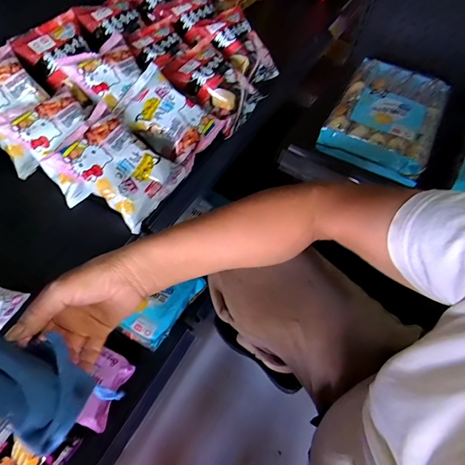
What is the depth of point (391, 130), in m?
0.634
